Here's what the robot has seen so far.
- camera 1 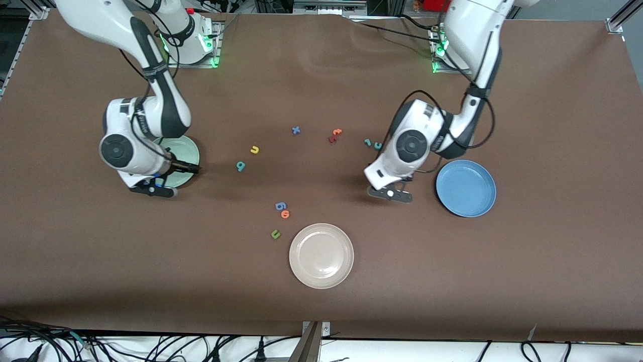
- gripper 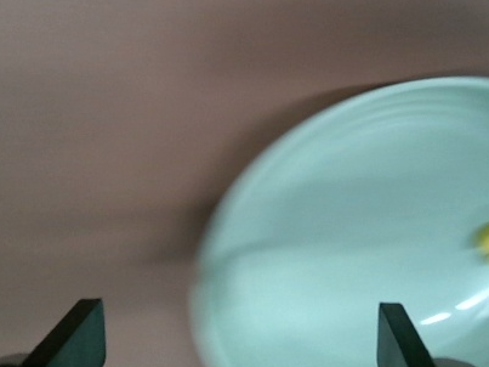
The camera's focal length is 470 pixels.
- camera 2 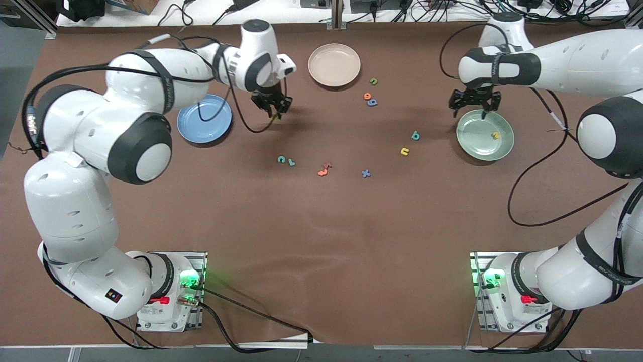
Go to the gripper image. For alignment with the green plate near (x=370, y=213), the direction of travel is right.
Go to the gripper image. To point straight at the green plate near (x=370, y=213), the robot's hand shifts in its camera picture up.
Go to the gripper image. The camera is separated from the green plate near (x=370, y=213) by 21.7 centimeters.
